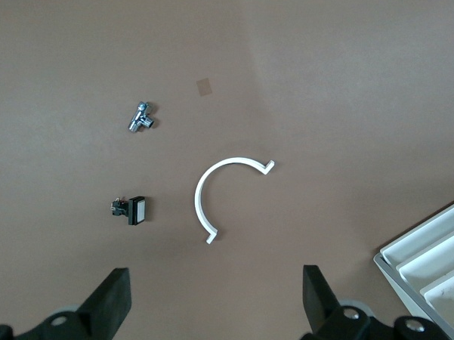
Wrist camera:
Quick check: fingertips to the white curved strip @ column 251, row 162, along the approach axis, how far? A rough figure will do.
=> 0.38 m forward.
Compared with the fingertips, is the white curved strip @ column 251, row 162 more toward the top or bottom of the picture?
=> The white curved strip @ column 251, row 162 is nearer the top of the picture than the fingertips.
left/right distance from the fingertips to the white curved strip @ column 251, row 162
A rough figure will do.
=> Maybe 0.04 m to the right.
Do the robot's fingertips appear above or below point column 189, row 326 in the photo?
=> In the photo, the robot's fingertips are above point column 189, row 326.
